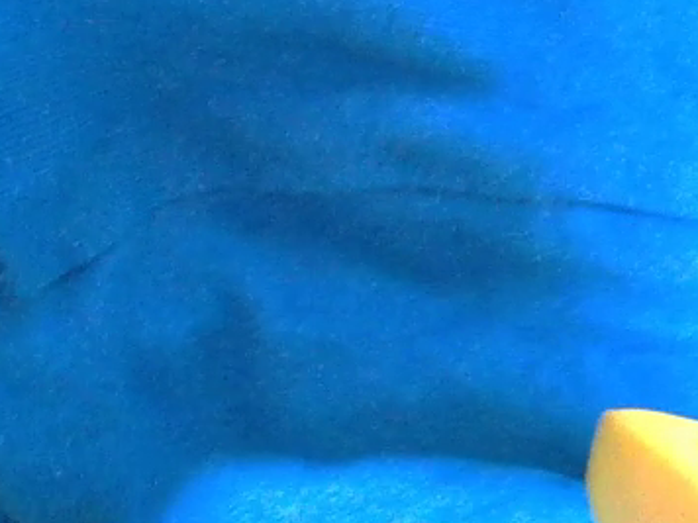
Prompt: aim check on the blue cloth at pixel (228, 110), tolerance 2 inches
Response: Yes.

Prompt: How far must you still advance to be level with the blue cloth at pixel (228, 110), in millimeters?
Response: 16 millimeters.

